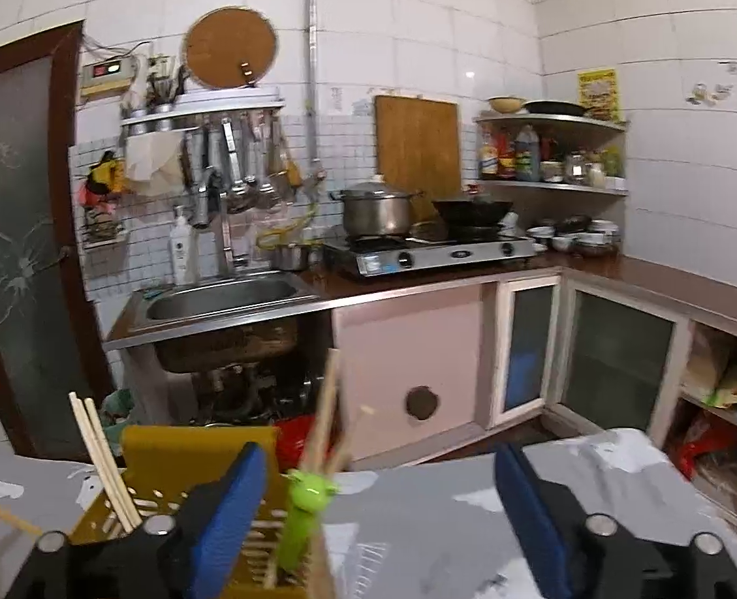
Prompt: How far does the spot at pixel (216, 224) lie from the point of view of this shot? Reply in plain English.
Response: That's 140.0 cm.

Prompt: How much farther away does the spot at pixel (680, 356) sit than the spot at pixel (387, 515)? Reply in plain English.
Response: Close to 64.7 cm.

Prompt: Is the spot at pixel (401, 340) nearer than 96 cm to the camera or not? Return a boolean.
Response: False

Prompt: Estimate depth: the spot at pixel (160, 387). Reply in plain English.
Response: It's roughly 125.9 cm from the lens.

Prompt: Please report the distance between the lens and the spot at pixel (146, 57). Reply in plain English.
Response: 113.9 cm.

